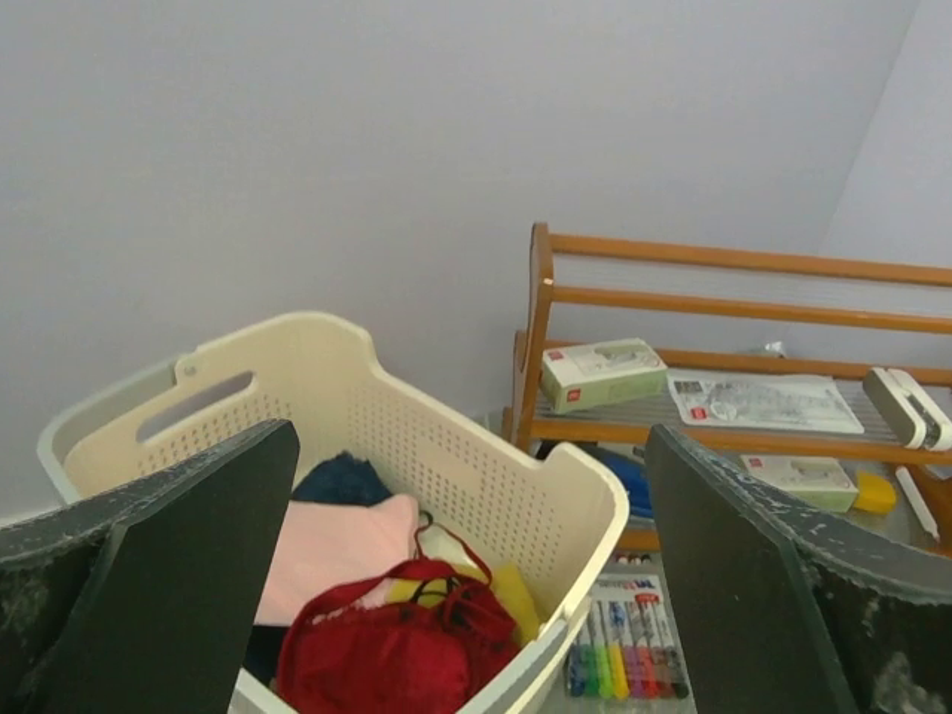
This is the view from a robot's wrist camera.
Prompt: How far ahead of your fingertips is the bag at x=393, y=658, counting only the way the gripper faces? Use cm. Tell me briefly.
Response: Around 4 cm forward.

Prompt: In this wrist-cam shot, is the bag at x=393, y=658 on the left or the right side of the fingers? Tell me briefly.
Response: That's left.

